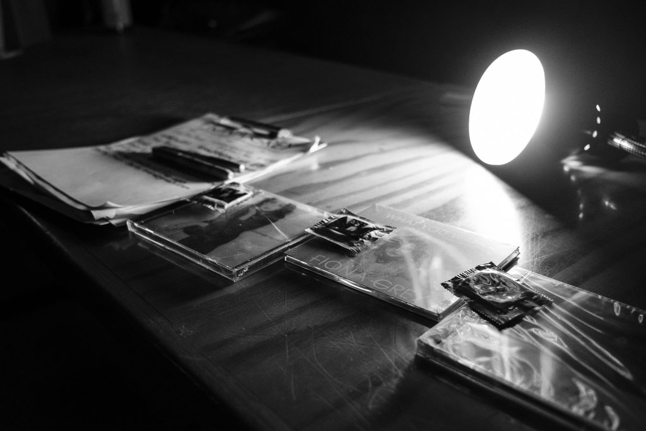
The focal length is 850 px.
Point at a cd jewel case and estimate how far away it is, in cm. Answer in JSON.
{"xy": [404, 261], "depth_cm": 64.9}
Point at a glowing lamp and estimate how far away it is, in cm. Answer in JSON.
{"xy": [506, 107], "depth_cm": 79.2}
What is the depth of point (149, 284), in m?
0.646
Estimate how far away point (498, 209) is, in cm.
75.6
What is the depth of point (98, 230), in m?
0.729
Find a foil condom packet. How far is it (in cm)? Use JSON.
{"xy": [496, 295], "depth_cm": 59.2}
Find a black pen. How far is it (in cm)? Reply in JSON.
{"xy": [197, 162], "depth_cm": 82.8}
